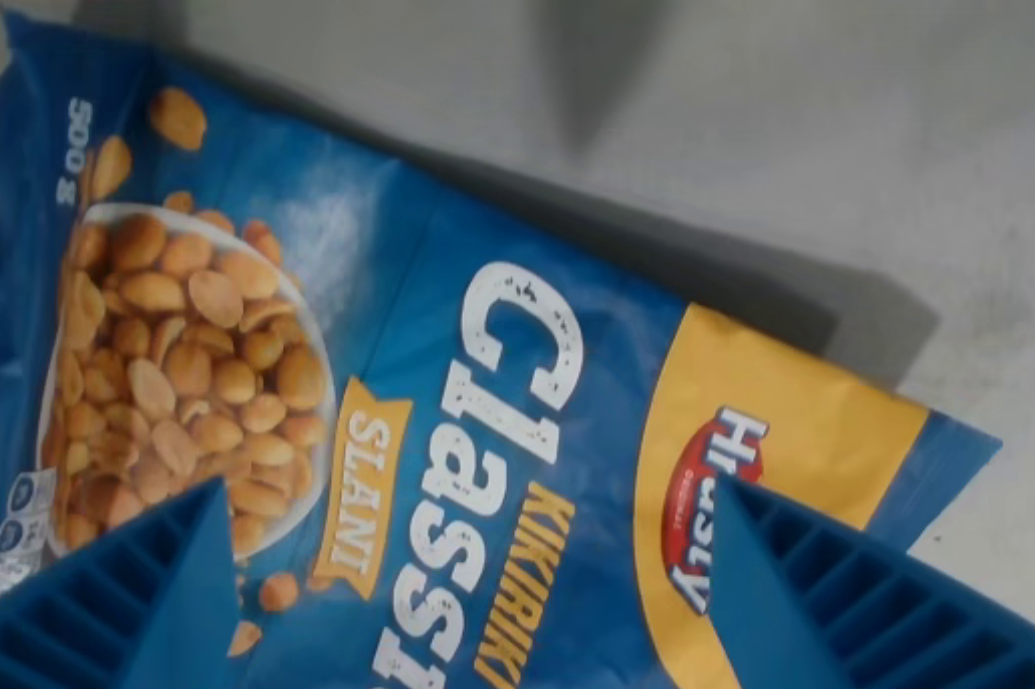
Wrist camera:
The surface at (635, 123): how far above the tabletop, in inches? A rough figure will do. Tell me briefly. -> The surface at (635, 123) is 0 inches above the tabletop.
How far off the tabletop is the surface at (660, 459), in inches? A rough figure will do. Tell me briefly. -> Measured up from the tabletop, the surface at (660, 459) is at 1 inch.
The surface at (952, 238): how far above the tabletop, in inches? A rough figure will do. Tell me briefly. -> The surface at (952, 238) is 0 inches above the tabletop.
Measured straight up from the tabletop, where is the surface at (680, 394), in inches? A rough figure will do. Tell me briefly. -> Measured up from the tabletop, the surface at (680, 394) is at 1 inch.
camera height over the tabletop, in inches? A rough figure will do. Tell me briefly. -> The lens's height over the tabletop is 11 inches.
